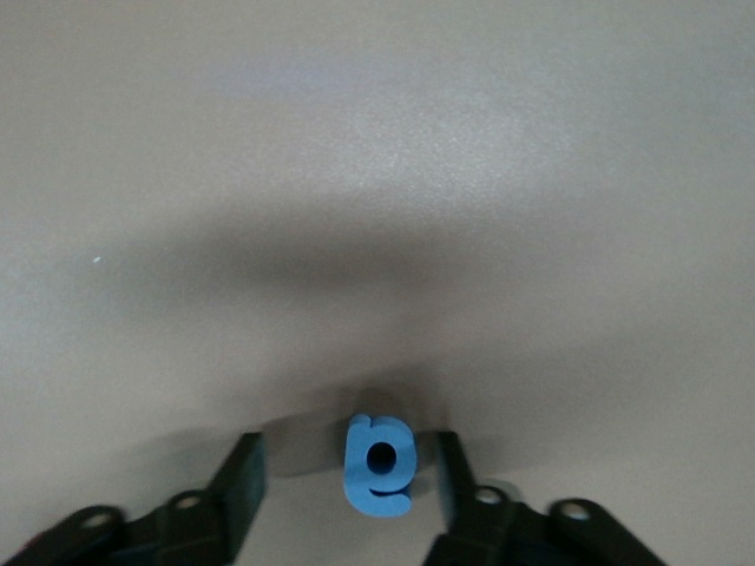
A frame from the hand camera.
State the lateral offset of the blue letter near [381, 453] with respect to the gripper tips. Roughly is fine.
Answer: 1 cm to the right
